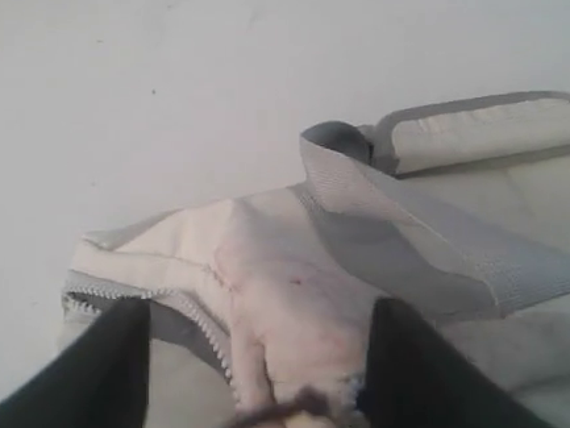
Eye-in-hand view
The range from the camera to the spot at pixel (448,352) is 9.9 centimeters.
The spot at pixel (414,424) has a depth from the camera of 9.8 centimeters.
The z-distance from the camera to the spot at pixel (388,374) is 10.9 centimeters.
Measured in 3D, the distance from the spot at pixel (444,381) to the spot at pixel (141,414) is 5.2 centimeters.
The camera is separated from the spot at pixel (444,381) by 9.0 centimeters.
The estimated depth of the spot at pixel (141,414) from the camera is 11.3 centimeters.
